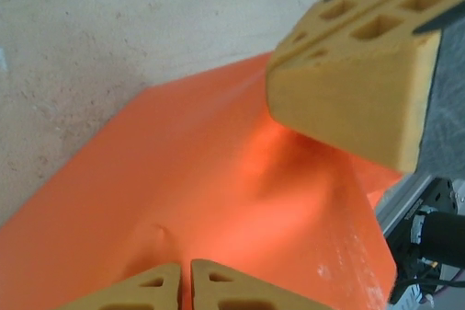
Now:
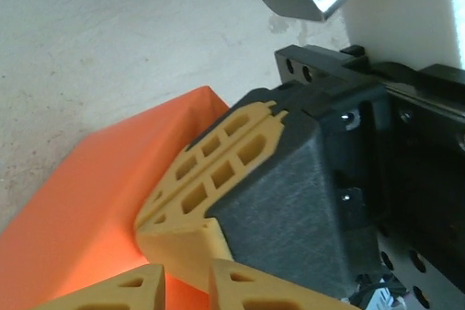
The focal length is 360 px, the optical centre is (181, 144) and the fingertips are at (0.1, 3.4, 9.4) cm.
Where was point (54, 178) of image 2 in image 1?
[109, 131]
